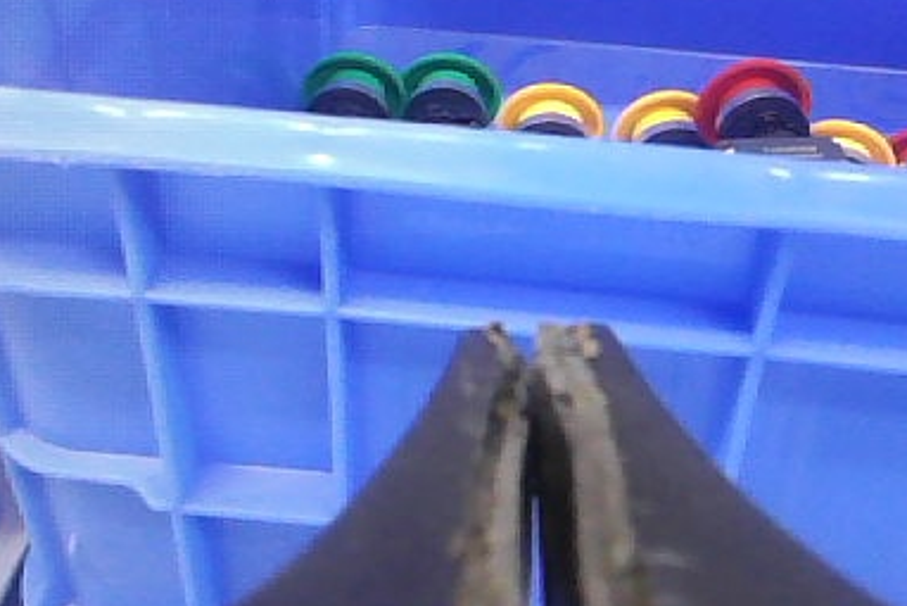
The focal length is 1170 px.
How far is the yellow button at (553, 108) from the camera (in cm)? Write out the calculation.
Actual size ≈ 3.4 cm
Edges: (503, 103), (600, 113)
Apparent size = √((600 - 503)² + (113 - 103)²) = 98 px
Distance = focal length · actual size / apparent size = 1170 · 3.4 / 98 = 40.6 cm
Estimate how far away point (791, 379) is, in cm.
18.1
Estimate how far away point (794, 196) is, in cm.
15.9
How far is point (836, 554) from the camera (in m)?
0.210
